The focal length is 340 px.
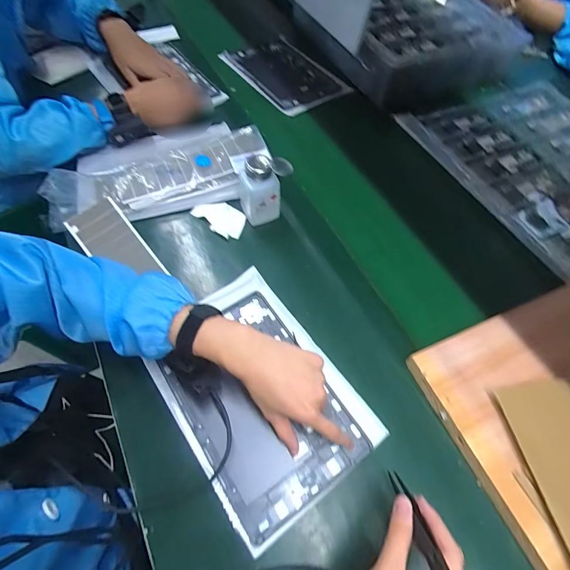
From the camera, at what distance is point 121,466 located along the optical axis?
0.500 metres

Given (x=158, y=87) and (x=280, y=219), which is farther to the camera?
(x=158, y=87)

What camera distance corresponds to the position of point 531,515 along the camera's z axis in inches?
14.24

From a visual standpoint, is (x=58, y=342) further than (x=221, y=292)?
Yes

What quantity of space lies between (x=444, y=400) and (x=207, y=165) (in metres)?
0.519

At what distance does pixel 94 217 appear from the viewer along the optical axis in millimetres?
543

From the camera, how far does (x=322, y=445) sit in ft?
1.355

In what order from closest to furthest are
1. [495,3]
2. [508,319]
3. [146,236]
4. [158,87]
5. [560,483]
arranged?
[560,483], [508,319], [146,236], [158,87], [495,3]

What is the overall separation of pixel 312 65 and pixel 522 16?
2.406 feet

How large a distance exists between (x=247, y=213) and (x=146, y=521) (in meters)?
0.449

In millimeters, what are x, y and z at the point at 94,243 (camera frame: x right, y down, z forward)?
(-304, -67, 547)

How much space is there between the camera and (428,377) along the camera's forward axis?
0.432 metres

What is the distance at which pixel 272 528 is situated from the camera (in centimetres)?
36.8

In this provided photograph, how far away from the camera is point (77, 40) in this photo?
822 millimetres

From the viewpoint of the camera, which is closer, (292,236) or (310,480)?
(310,480)

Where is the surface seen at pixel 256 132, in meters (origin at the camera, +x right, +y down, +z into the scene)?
(-0.053, -0.287, 0.645)

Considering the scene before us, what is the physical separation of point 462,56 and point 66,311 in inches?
35.73

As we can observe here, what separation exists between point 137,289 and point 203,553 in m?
0.286

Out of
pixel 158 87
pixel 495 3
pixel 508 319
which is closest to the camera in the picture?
pixel 508 319

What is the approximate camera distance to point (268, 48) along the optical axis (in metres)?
0.879

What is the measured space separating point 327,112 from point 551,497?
74.9 cm

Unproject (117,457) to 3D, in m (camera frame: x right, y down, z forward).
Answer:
(-0.250, 0.257, 0.513)

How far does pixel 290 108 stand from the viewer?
763mm
